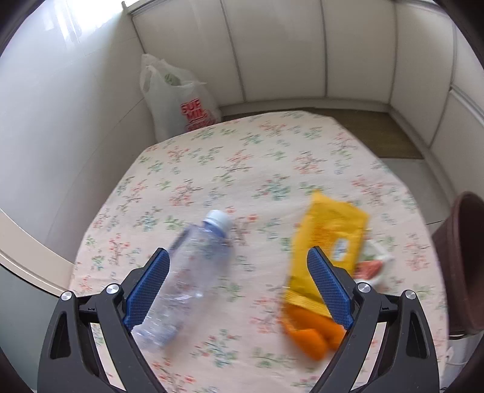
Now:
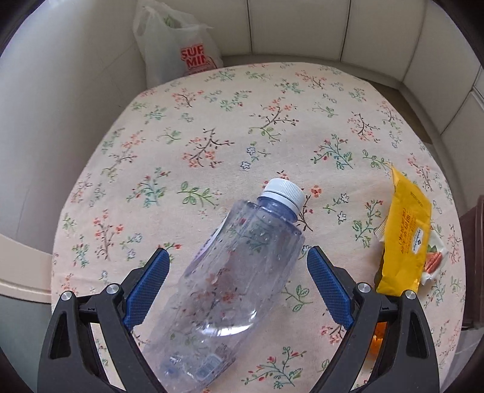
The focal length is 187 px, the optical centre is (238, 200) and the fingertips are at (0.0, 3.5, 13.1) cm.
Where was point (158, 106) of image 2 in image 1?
[158, 161]
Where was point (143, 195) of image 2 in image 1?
[144, 224]
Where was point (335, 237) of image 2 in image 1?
[264, 250]
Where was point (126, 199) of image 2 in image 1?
[133, 227]
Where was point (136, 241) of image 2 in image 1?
[136, 253]
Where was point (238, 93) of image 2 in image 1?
[213, 149]
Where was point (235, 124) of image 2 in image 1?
[205, 174]
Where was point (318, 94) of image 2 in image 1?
[274, 141]
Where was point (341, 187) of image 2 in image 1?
[275, 213]
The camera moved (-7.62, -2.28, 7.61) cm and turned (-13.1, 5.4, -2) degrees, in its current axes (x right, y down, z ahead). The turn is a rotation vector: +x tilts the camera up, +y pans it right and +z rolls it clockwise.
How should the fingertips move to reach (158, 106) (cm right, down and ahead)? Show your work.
Same point in image 1: (158, 161)
Lens distortion: too large to triangulate
Estimated depth ≈ 24.8 cm
Right of the camera ≈ -12.6 cm
Down from the camera ≈ -14.7 cm
Offset = (right, down, depth) − fingertips = (-12.6, -14.7, 24.8) − (0.0, 3.5, 13.1) = (-12.6, -18.2, 11.7) cm
Is that point where the fingertips would close? no
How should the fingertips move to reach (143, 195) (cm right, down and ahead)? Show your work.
Same point in image 1: (144, 224)
Lens distortion: too large to triangulate
Estimated depth ≈ 18.4 cm
Right of the camera ≈ -10.3 cm
Down from the camera ≈ -0.5 cm
Offset = (right, down, depth) − fingertips = (-10.3, -0.5, 18.4) − (0.0, 3.5, 13.1) = (-10.3, -4.0, 5.3) cm
Is that point where the fingertips would close? no
